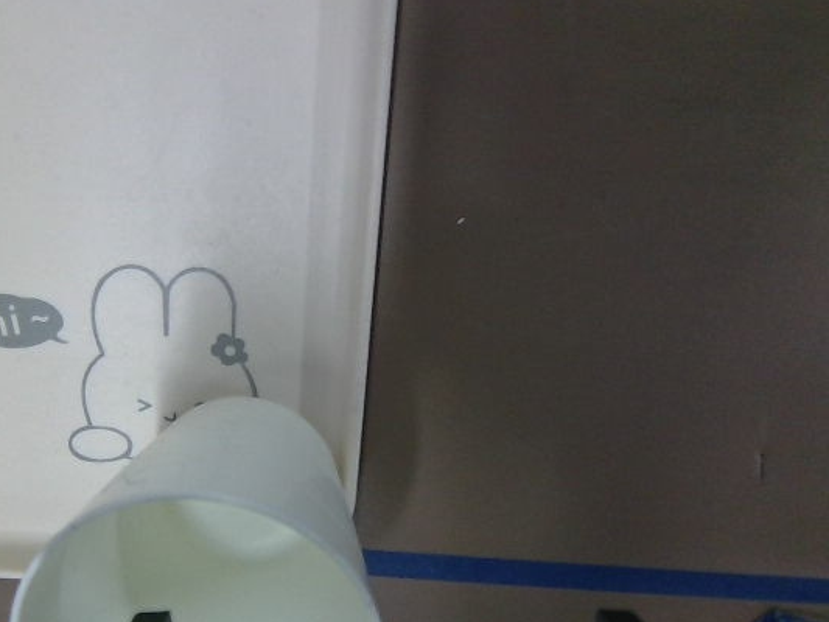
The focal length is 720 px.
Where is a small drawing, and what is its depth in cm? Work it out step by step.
Location: (170, 347)
Opposite edges: (91, 362), (248, 369)
Apparent size = √((248 − 91)² + (369 − 362)²) = 157 px
Real size ≈ 4.7 cm
Depth = focal length × real size ÷ apparent size = 720 × 4.7 ÷ 157 = 21.6 cm
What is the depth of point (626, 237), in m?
0.203
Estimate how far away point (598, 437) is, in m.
0.223
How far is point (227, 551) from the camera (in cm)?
23.4
